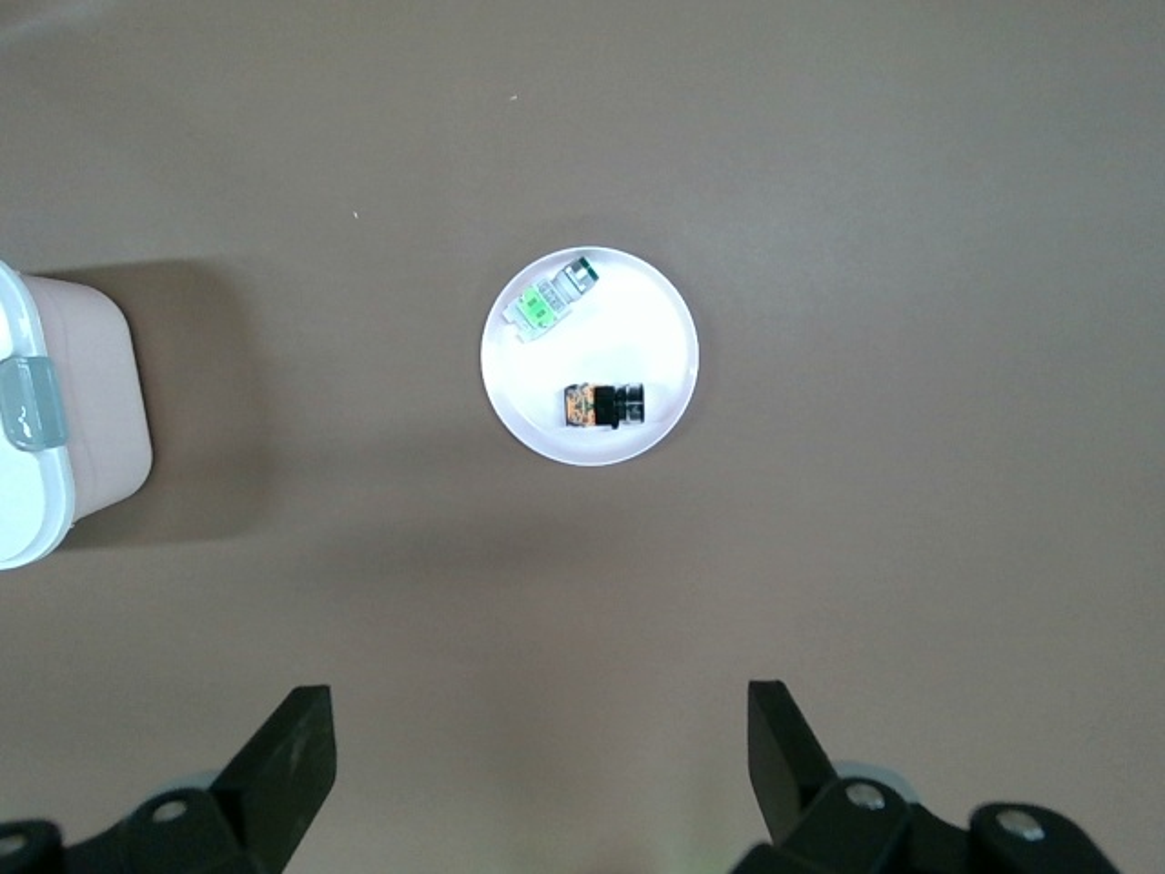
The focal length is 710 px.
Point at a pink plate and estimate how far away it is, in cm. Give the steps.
Location: (659, 326)
Endpoints: (589, 246), (589, 465)
Size in the image = 465 - 246 = 219 px
Actual size ≈ 18.5 cm
Distance = focal length · actual size / size in the image = 710 · 18.5 / 219 = 60.0 cm
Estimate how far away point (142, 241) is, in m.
0.624
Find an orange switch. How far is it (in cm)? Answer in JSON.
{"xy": [603, 401], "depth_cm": 59.7}
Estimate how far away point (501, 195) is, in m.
0.598
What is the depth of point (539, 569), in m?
0.647
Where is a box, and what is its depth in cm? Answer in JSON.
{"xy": [50, 426], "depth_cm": 49.5}
